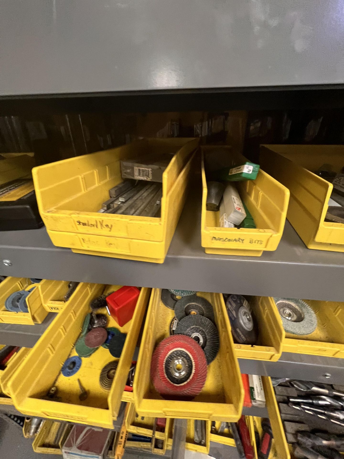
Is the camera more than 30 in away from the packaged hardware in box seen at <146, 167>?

no

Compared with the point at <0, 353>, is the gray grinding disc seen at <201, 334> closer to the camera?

yes

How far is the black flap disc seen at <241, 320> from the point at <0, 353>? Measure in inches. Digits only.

25.0

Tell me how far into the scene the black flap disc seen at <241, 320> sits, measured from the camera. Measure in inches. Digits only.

19.8

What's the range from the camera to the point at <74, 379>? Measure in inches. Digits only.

19.7

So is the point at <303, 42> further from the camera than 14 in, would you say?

no

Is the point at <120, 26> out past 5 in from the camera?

yes

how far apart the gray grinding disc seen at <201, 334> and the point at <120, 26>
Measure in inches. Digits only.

20.0

